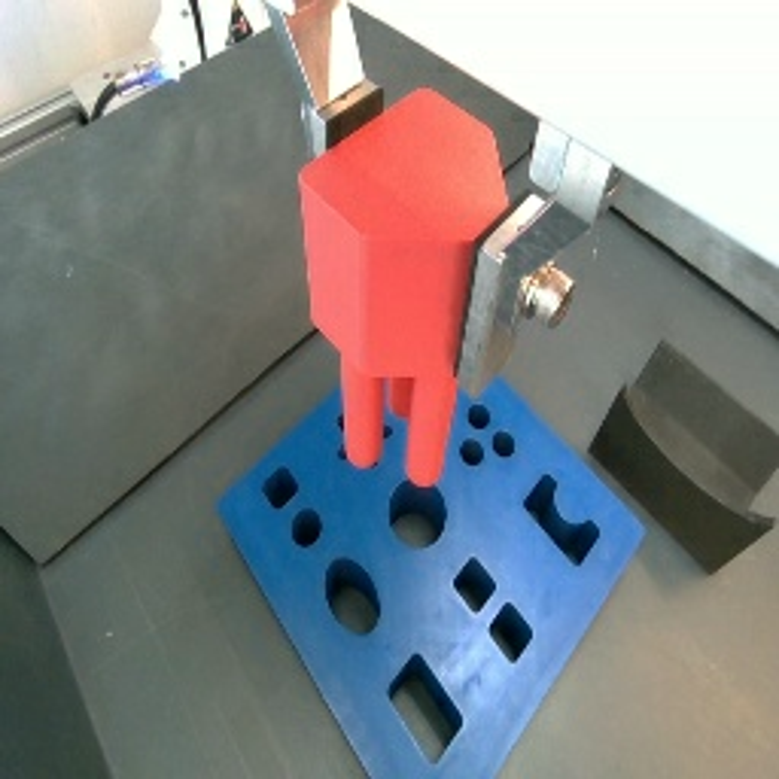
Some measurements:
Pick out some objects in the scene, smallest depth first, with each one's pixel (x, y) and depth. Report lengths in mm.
blue board with holes: [433, 625]; 317 mm
black curved block: [686, 448]; 424 mm

